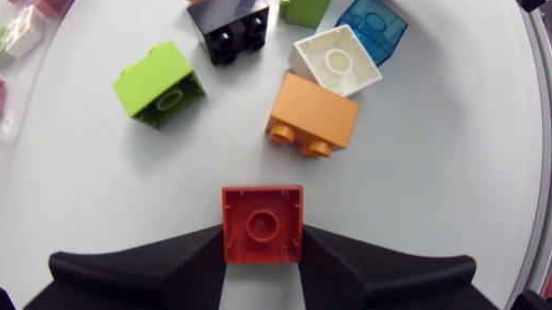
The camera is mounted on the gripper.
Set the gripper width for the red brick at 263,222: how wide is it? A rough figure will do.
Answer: 0.03 metres
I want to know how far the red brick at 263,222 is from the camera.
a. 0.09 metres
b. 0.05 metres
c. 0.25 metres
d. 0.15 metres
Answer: a
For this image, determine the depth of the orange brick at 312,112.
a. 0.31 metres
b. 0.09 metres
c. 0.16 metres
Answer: b
